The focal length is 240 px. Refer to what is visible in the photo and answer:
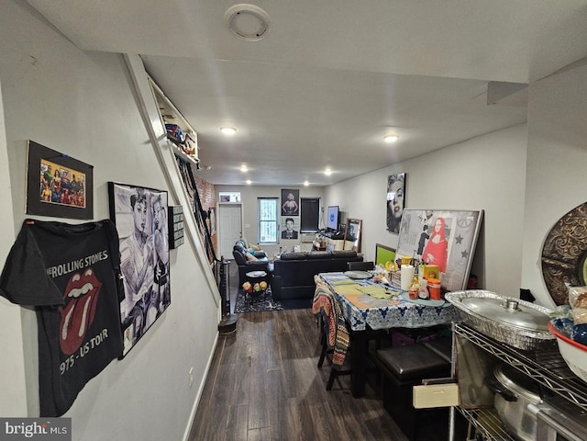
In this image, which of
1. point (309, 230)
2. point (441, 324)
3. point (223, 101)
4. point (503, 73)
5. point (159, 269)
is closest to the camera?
point (503, 73)

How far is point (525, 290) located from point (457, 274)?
1617mm

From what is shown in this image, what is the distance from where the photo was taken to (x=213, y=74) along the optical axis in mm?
1298

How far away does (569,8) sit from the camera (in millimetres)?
673

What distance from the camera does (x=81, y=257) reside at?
29.4 inches

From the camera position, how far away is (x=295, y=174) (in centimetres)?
528

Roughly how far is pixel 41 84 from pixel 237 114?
4.23 ft

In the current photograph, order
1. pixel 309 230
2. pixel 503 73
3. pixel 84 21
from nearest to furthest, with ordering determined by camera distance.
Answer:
pixel 84 21
pixel 503 73
pixel 309 230

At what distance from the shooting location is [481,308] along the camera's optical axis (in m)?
1.03

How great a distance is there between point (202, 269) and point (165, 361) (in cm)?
107

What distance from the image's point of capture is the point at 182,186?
1.87m

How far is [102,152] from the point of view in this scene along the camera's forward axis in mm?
913

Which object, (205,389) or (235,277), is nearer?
(205,389)

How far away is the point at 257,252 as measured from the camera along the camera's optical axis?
20.0ft

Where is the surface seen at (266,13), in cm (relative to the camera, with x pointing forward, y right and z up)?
(68, -8, 60)

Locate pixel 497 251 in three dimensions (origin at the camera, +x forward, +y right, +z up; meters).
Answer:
(2.26, 1.94, -0.29)

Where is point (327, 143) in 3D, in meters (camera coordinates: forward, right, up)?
(2.72, 0.39, 0.88)

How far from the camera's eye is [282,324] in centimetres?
349

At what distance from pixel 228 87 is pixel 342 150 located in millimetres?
1880

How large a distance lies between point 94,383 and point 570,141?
197 centimetres

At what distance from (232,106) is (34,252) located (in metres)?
1.44

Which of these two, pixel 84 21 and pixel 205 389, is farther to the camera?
pixel 205 389

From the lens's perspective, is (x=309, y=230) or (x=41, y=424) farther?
(x=309, y=230)
